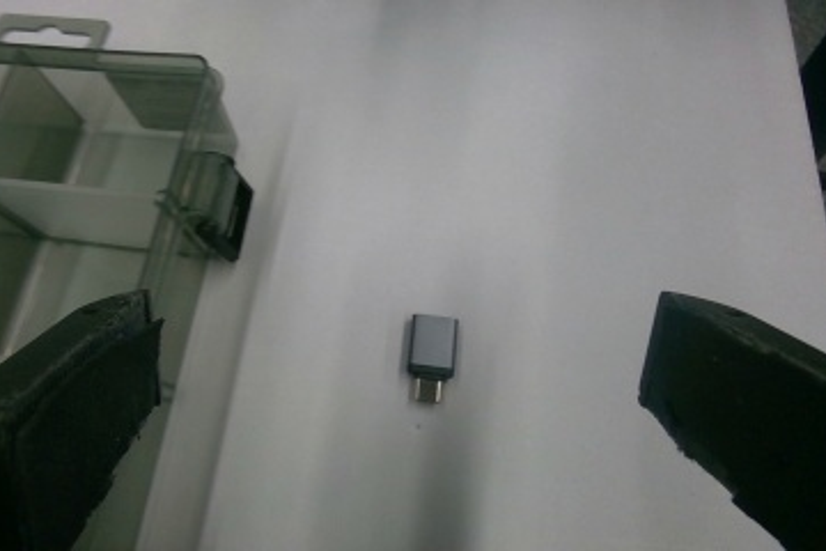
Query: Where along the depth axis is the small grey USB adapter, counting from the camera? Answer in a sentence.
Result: Its depth is about 6.0 inches.
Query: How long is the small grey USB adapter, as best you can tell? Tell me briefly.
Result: 1.1 inches, roughly.
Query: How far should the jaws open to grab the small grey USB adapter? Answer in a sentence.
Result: My estimate is 0.6 inches.
